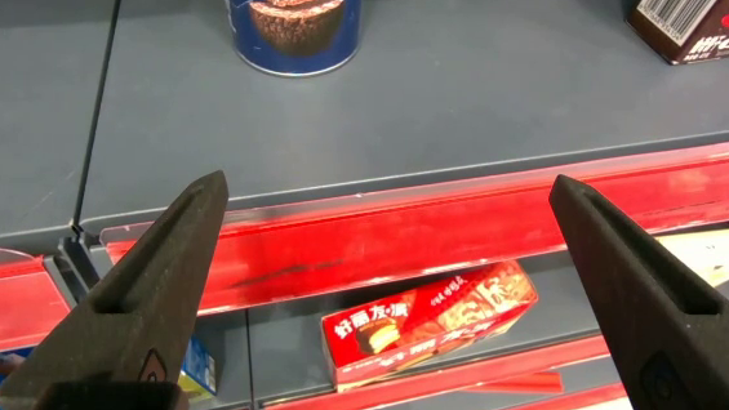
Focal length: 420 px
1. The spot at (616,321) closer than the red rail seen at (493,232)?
Yep.
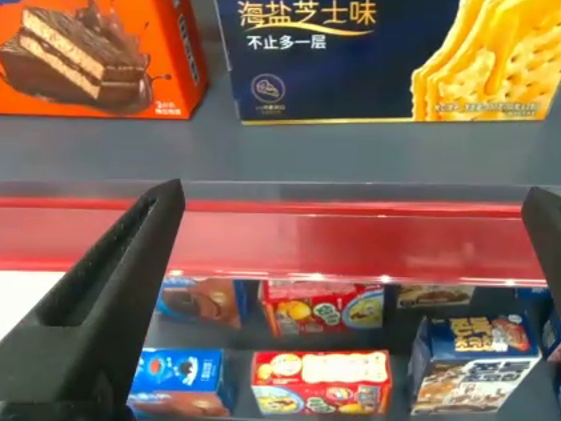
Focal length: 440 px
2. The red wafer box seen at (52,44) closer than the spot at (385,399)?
Yep.
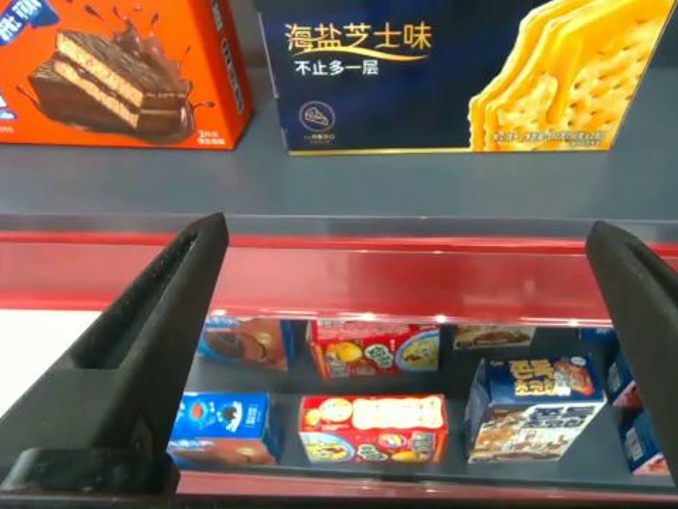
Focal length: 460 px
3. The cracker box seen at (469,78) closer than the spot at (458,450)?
Yep.
